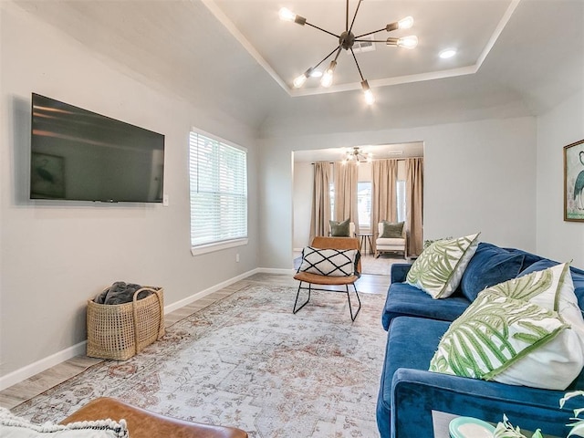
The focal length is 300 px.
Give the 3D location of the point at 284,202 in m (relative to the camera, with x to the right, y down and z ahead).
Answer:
(-0.14, -0.30, 5.21)

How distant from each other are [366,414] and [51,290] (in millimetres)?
2245

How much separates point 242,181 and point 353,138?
192 cm

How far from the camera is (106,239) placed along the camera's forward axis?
8.28 ft

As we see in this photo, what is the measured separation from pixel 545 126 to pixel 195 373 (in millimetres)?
4790

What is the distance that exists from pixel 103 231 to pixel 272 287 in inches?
93.7

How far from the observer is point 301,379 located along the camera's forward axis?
1.96m

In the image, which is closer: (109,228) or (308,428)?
(308,428)

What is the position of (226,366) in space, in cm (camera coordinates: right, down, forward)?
(-46, 105, 212)

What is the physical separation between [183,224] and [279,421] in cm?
247

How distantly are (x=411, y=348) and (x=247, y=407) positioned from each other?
97 cm

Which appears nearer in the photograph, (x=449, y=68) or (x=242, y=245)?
(x=449, y=68)

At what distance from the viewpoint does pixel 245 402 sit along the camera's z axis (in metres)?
1.72

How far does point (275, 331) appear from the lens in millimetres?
2723

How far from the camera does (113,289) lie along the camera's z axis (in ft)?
7.92

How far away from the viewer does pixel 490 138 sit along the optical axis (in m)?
4.15

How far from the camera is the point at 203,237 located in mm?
3873

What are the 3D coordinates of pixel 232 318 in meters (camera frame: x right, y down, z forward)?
(-0.61, 1.02, 3.06)

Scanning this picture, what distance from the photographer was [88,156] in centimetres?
223

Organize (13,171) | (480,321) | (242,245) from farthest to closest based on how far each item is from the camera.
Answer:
(242,245)
(13,171)
(480,321)

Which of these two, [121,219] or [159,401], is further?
[121,219]

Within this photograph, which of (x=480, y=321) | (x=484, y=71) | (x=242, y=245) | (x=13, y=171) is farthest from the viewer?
(x=242, y=245)

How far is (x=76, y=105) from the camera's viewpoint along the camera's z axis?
227cm
